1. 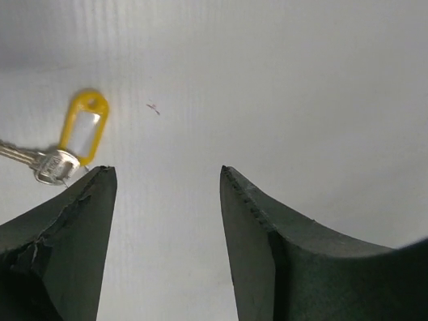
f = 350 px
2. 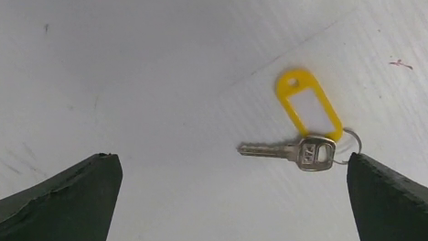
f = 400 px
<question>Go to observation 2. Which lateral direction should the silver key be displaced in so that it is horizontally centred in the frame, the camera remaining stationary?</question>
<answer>left</answer>
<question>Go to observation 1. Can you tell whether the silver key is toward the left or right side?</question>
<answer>left</answer>
